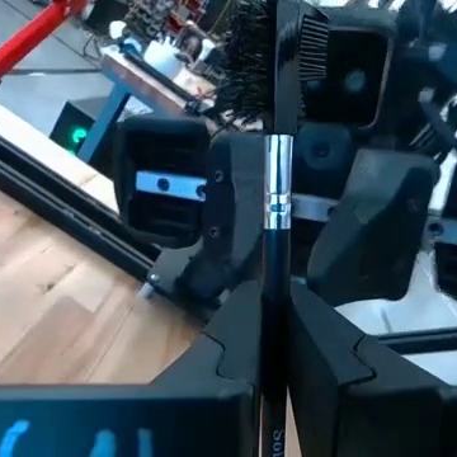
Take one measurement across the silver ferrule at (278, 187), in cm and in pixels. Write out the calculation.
Actual span ≈ 2.0 cm
Edge pixels: (278, 135), (278, 229)
Span in pixels = 229 − 135 = 94 px
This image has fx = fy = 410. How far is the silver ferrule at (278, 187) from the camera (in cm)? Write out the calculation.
Depth = focal length × actual span / span in pixels = 410 × 2.0 / 94 = 8.7 cm
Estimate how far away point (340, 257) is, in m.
0.116
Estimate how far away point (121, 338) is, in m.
0.396
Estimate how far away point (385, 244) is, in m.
0.150
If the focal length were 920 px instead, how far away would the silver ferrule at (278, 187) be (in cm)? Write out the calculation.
Depth = focal length × actual span / span in pixels = 920 × 2.0 / 94 = 19.6 cm
